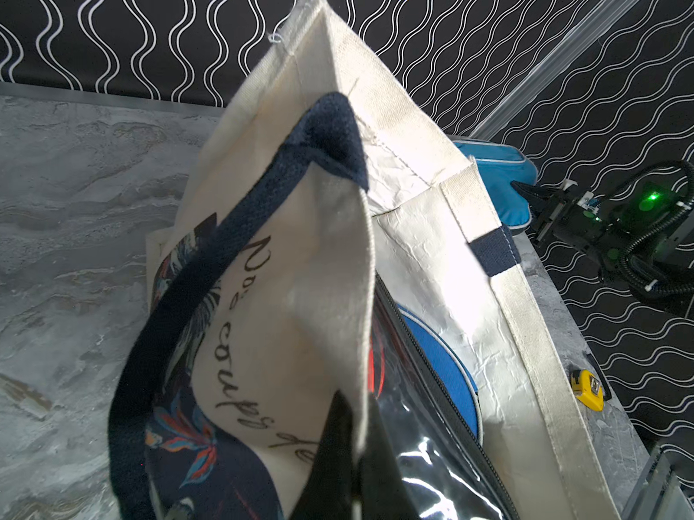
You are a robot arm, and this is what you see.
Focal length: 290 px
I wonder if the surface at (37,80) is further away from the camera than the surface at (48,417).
Yes
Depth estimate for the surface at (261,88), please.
Around 14 centimetres
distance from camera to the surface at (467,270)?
Around 27 centimetres
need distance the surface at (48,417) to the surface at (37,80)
Around 36 centimetres
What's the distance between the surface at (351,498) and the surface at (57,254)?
Around 35 centimetres
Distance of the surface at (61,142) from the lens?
Around 32 centimetres
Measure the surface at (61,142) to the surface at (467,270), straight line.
Around 44 centimetres
